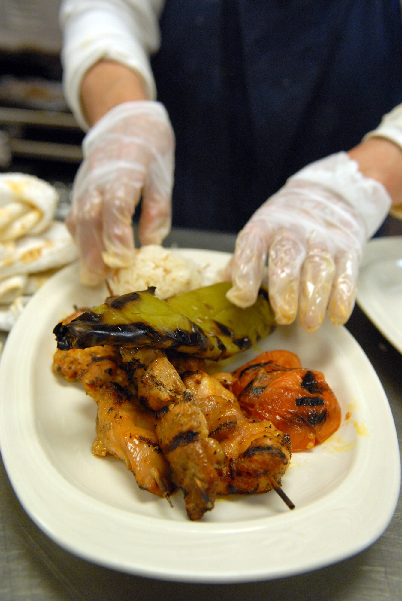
Determine whether the chicken skewer at (181, 433) is narrower than 60 mm.
=> Yes.
Teleop here, how wide is the clear plastic glove at (122, 187) so I can set the jaws? (in millimetres)
=> Roughly 88 mm.
Before I go further, how long is the charred green pepper? (in millimetres)
=> Best guess, 142 mm.
Depth to the chicken skewer at (181, 433), please. (in millimetres)
=> Roughly 320 mm from the viewpoint.
depth check: the pile of rice vs the charred green pepper, which is farther
=> The pile of rice, it's more distant.
